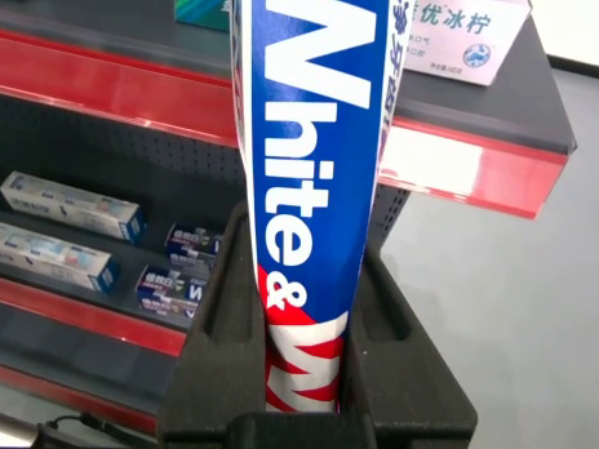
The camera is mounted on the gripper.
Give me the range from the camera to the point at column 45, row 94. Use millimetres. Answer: 276 millimetres
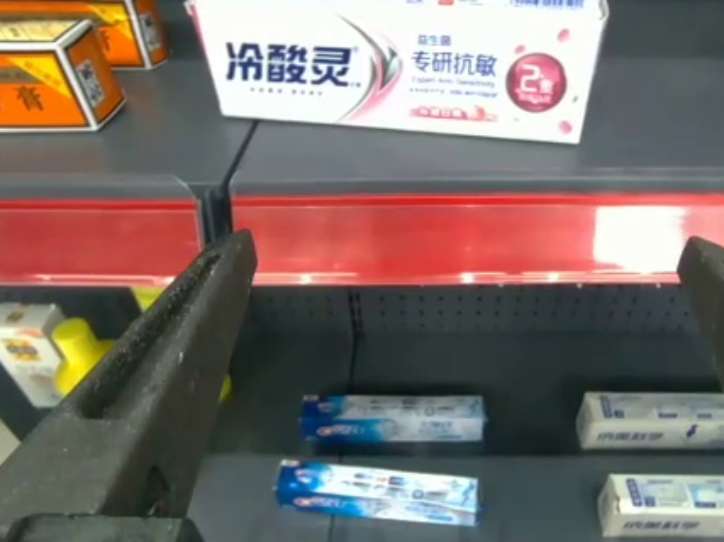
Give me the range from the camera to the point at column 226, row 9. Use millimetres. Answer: 274 millimetres
